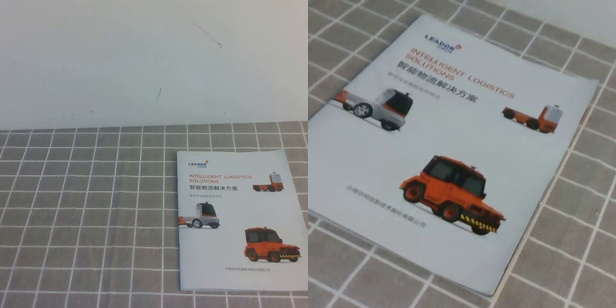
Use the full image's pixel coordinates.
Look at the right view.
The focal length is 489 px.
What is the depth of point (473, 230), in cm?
39.4
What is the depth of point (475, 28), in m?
0.575
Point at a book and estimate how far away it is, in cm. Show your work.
Pixel: (431, 137)
Edges: (338, 92), (545, 191)
Span in pixels = sqrt((545 - 338)^2 + (191 - 92)^2) = 229 px
Physical span ≈ 21.6 cm
Depth = focal length * physical span / span in pixels = 489 * 21.6 / 229 = 46.1 cm
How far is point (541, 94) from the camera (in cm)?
51.5
